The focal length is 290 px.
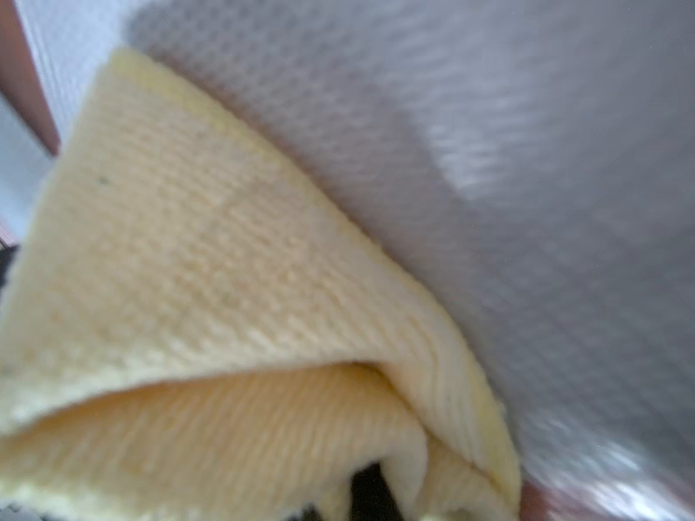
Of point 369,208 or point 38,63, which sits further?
point 38,63

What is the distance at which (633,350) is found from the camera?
1.96 inches

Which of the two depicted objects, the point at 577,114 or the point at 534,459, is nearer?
the point at 577,114

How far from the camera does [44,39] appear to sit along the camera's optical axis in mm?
75

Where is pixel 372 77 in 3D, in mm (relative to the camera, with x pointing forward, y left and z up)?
(46, -4, 27)

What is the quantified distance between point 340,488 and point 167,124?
8.1 cm

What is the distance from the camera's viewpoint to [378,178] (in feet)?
0.18

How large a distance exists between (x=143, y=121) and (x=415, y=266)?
66mm

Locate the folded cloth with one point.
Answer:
(210, 270)

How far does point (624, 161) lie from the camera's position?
4.0 centimetres

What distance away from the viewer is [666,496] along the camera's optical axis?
63mm

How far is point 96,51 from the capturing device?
66mm

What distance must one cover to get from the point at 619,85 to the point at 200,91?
7.2cm

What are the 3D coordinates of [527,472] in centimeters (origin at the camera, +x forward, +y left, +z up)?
(8.3, -5.1, -5.6)

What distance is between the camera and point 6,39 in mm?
84

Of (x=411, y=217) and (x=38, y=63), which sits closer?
(x=411, y=217)

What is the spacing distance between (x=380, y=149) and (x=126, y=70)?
5.9 cm

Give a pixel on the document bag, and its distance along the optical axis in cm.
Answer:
(573, 181), 4.3 cm

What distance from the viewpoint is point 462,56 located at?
41 millimetres
